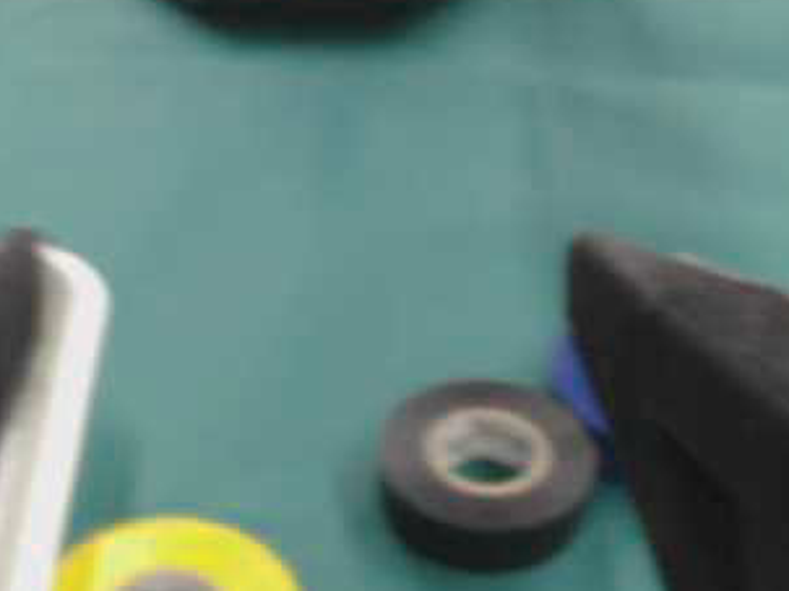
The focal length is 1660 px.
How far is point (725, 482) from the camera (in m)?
0.130
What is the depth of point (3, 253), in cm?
14.6
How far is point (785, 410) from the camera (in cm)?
11.1
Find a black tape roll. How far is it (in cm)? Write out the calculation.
Position in the image: (488, 464)
Edge pixels: (381, 475), (595, 475)
Size in the image = 595 − 381 = 214 px
True size ≈ 6.5 cm
Depth = focal length × true size ÷ size in the image = 1660 × 6.5 ÷ 214 = 50.4 cm
